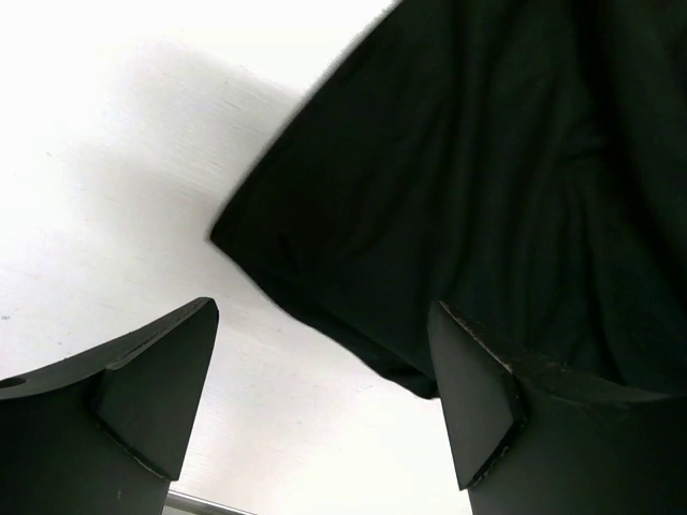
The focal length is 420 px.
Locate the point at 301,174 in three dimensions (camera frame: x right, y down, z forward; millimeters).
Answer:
(-20, -50, 241)

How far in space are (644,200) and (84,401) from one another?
291 millimetres

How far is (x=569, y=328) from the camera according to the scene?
28.9cm

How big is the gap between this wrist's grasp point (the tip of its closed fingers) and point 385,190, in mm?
115

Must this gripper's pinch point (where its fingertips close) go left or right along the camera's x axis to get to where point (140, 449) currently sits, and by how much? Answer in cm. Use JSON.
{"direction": "left", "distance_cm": 3.9}

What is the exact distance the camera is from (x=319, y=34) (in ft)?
0.685

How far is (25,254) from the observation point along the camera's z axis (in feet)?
0.871

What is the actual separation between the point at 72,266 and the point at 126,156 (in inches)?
3.46

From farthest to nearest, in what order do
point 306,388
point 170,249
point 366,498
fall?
point 366,498 > point 306,388 > point 170,249

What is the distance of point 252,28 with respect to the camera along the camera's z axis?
8.15 inches

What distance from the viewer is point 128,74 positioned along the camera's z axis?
0.710 ft

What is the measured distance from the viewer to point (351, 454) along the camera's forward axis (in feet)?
1.179

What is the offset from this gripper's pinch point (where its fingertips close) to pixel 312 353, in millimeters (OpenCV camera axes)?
(-11, 50, 156)

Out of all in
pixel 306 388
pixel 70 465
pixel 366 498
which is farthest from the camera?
pixel 366 498

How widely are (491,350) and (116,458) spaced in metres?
0.083

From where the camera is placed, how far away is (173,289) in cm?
27.8

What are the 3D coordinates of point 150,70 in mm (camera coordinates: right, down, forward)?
(-95, -99, 215)

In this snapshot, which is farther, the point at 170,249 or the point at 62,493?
the point at 170,249

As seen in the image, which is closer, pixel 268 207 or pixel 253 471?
pixel 268 207

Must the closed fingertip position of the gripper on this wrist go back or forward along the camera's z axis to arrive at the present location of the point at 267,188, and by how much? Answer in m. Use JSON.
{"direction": "forward", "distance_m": 0.097}

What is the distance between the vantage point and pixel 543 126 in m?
0.227

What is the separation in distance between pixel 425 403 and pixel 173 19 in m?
0.303

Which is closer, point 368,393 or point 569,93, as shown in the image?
point 569,93

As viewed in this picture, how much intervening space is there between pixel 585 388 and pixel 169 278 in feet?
0.832

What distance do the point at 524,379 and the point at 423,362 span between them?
224 millimetres

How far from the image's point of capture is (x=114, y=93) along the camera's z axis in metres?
0.221

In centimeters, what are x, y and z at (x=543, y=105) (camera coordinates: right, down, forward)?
(11.1, -8.3, 22.3)
